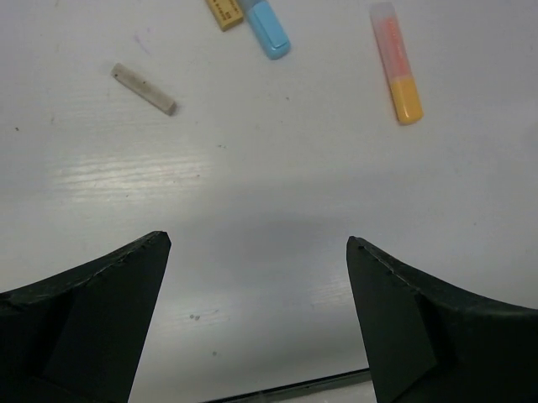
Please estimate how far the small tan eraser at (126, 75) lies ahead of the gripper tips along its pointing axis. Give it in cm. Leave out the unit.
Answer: 17.8
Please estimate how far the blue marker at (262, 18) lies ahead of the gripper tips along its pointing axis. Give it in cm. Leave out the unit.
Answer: 22.8
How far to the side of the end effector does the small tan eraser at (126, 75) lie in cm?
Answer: left by 11.6
